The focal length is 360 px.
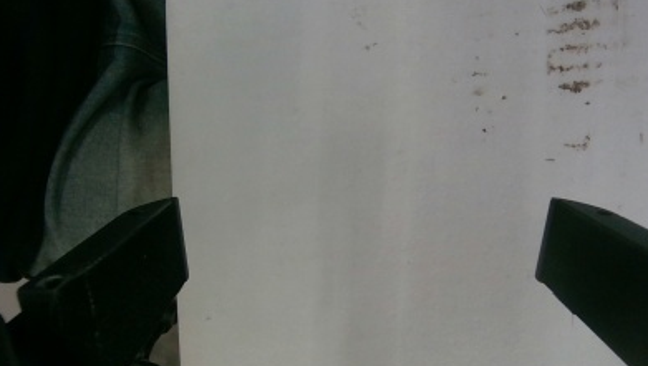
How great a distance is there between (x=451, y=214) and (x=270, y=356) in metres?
0.139

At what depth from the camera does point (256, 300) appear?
0.217 meters

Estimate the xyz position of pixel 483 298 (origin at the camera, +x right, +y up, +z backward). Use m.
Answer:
(0.094, -0.068, -0.209)

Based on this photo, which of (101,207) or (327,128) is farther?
(101,207)

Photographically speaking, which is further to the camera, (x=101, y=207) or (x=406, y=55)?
(x=101, y=207)

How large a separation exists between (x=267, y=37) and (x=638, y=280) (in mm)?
202

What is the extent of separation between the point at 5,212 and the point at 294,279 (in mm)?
237

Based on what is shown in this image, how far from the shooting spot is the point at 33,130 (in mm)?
271

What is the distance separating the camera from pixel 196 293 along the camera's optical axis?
219 millimetres

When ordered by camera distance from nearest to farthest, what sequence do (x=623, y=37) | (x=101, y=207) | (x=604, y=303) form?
(x=604, y=303)
(x=623, y=37)
(x=101, y=207)

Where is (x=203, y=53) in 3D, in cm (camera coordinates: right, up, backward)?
(-7.2, 7.7, -21.6)

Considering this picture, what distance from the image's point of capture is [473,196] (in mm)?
208

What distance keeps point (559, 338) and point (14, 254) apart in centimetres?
40.7

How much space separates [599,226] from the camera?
2.95 inches

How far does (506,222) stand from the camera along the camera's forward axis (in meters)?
0.207

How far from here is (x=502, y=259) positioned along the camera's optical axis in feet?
0.681

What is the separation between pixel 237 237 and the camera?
217 mm

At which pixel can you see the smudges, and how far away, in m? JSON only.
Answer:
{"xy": [575, 68], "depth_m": 0.203}
